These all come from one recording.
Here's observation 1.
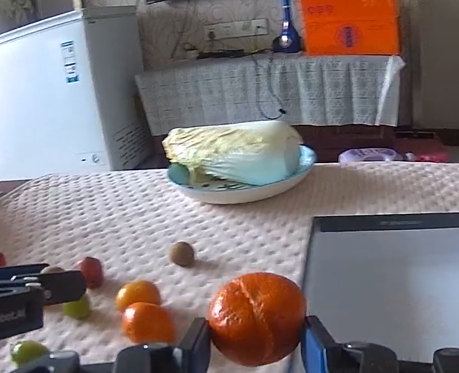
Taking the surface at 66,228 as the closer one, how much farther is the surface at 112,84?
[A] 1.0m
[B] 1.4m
B
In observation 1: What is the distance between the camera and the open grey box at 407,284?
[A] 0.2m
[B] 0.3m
B
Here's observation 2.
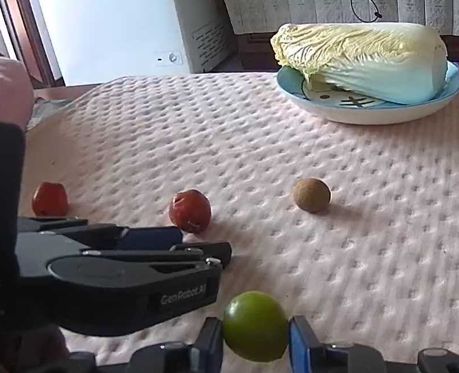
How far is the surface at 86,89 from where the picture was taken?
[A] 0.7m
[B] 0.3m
A
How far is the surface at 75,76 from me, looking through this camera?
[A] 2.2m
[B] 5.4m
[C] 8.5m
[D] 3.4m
A
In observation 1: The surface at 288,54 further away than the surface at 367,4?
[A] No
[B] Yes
B
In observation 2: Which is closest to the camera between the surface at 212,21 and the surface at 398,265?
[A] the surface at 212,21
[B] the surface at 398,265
B
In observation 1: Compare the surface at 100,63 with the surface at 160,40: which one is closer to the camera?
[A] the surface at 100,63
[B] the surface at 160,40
A
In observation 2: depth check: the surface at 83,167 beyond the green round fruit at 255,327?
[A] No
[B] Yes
B
